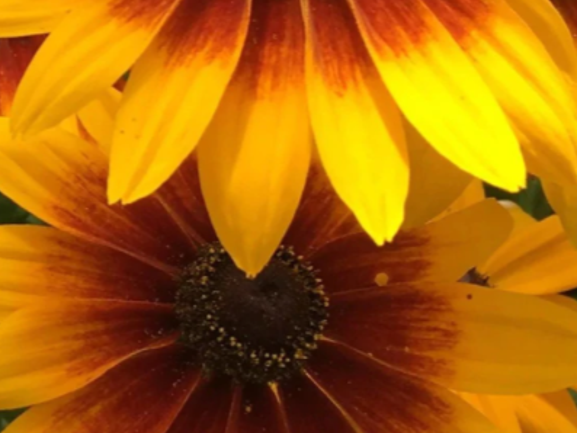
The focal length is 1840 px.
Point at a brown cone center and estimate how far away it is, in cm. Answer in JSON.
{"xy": [250, 316], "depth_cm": 25.1}
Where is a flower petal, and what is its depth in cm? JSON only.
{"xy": [262, 130], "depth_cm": 21.7}
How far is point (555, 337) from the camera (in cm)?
23.8
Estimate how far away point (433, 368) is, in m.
0.24
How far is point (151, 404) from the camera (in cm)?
24.5
